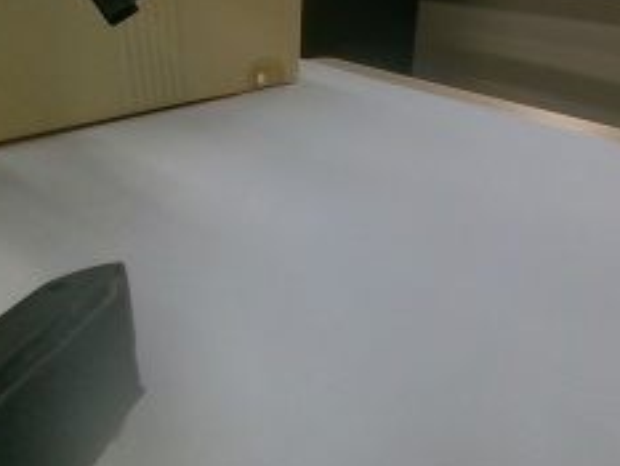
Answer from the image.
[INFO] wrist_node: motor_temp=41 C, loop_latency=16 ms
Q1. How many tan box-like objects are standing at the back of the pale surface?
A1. There is one.

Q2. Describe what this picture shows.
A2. A close, slightly blurry view across a pale, mostly empty surface, with a tan panel or box at the back and a dark gripper finger in the lower left.

Q3. How far away from the viewer does the surface at <216, 30> sit in mm? Return JSON.
A3. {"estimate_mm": 530}

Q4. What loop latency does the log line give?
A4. 16 ms

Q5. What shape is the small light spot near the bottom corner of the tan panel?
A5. Roughly round

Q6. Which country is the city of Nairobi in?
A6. Nairobi is in Kenya.

Q7. Estimate how far from the lens the point at <65, 46> is. [mm] Return JSON.
A7. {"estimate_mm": 456}

